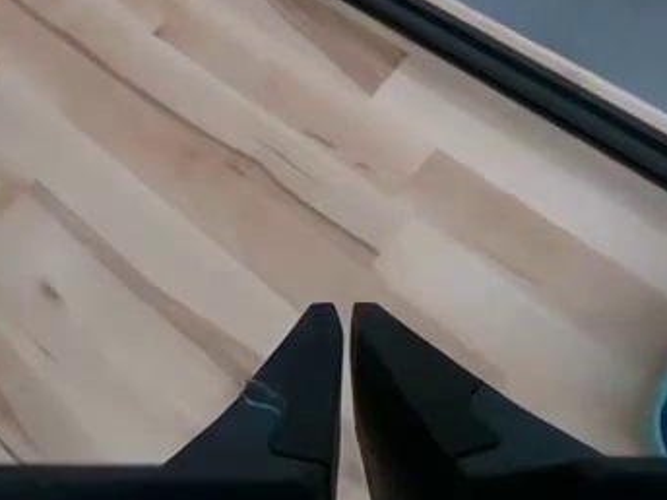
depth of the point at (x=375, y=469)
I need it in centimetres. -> 9.0 cm.
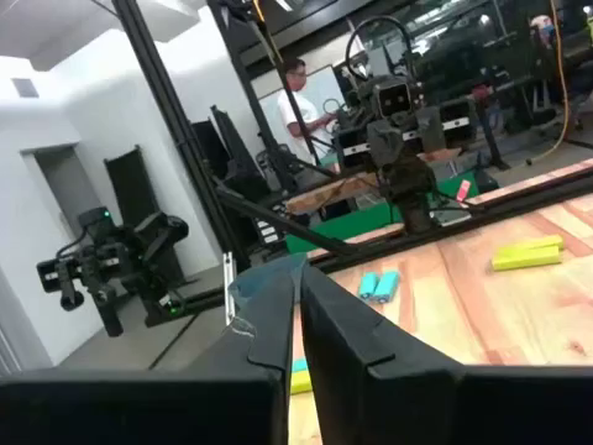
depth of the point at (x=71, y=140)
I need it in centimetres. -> 424.9 cm.
